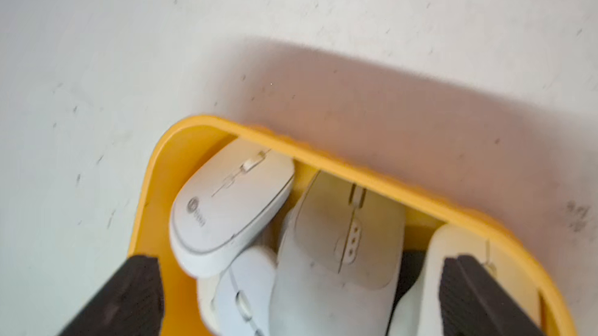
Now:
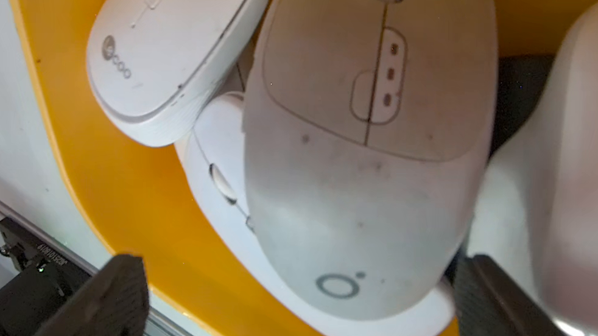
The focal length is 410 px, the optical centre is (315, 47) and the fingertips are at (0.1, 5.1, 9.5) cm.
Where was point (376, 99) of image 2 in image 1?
[345, 251]
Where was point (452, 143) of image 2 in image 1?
[378, 279]
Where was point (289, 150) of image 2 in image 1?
[303, 269]
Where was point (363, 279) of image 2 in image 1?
out of view
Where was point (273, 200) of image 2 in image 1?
[289, 297]
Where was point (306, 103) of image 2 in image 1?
[313, 247]
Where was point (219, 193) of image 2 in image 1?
[239, 313]
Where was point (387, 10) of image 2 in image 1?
[354, 211]
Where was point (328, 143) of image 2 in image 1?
[321, 269]
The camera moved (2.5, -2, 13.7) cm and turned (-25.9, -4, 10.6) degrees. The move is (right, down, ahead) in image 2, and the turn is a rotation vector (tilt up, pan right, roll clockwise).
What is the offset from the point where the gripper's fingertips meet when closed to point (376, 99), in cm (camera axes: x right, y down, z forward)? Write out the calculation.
In image 1: (345, 251)
Lens distortion: small, but non-square pixels can throw off triangulation
Estimated depth ≈ 9.8 cm
Right of the camera = (x - centre x) × depth / focal length = (376 - 315) × 9.8 / 410 = 1.5 cm
Down from the camera = (y - centre y) × depth / focal length = (99 - 47) × 9.8 / 410 = 1.2 cm
Offset = (right, down, depth) - fingertips = (1.5, 1.2, 9.8) - (0.1, 5.1, 9.5) = (1.4, -3.9, 0.3) cm
Is that point where the fingertips would close? no
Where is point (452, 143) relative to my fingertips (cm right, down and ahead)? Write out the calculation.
In image 1: (378, 279)
Lens distortion: small, but non-square pixels can throw off triangulation
Estimated depth ≈ 9.7 cm
Right of the camera ≈ 3.2 cm
Down from the camera ≈ 2.1 cm
Offset = (right, down, depth) - fingertips = (3.2, 2.1, 9.7) - (0.1, 5.1, 9.5) = (3.1, -3.0, 0.2) cm
Is that point where the fingertips would close? no
